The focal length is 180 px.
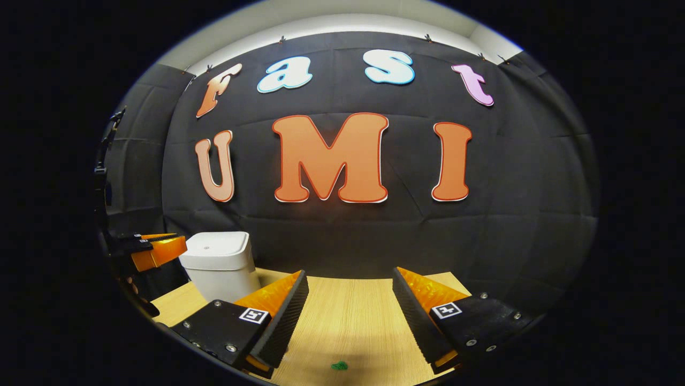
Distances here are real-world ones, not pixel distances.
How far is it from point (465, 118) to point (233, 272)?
0.825m

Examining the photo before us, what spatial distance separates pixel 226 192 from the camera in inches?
21.32

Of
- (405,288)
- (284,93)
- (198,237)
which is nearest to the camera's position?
(405,288)

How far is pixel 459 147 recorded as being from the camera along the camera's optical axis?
1.390 ft

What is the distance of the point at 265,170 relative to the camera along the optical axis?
1.697 feet

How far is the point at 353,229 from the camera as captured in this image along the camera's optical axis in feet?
1.729

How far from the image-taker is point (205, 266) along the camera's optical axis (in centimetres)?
27.0

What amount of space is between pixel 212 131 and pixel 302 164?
0.469 m

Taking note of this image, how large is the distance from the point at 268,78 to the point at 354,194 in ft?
1.937

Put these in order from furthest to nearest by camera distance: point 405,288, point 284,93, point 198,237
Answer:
point 284,93
point 198,237
point 405,288

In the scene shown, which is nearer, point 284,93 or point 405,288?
point 405,288

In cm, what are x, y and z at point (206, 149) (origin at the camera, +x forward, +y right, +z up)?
(51.0, -55.5, 22.2)

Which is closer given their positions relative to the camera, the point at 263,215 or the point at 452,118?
the point at 452,118

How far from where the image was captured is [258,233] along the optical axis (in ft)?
1.888

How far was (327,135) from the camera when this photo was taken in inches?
18.37

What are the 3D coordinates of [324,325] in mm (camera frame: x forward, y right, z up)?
(340, -51, -389)

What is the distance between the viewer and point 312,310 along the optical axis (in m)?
0.408

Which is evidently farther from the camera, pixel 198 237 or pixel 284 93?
pixel 284 93

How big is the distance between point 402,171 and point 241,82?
739mm

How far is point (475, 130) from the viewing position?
403 mm

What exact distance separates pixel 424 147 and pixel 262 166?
20.12 inches

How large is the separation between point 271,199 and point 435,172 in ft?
1.734

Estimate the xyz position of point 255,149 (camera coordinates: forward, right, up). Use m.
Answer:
(0.503, -0.296, 0.181)
